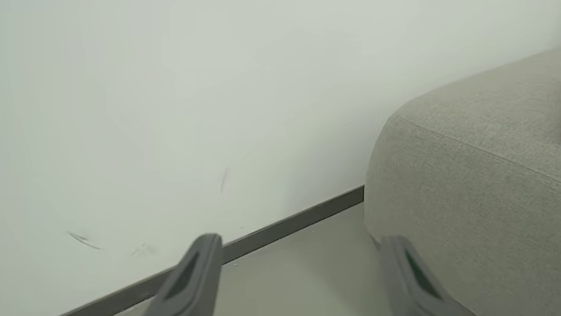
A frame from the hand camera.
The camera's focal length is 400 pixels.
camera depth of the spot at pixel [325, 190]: 94 centimeters
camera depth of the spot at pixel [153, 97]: 69 centimeters
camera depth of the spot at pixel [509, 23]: 103 centimeters
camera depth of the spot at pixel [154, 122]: 70 centimeters
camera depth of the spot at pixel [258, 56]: 75 centimeters
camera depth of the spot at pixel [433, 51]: 94 centimeters
